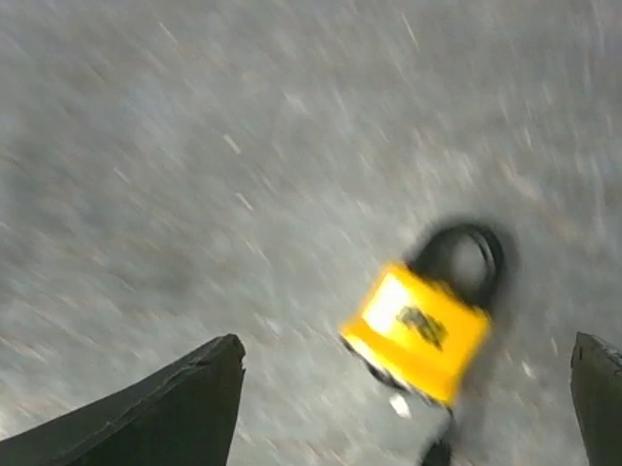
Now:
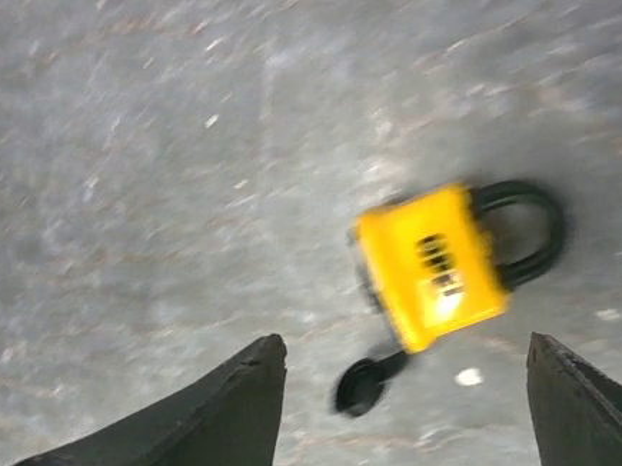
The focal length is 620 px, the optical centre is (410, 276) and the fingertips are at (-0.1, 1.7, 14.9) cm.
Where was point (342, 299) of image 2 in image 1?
[307, 313]
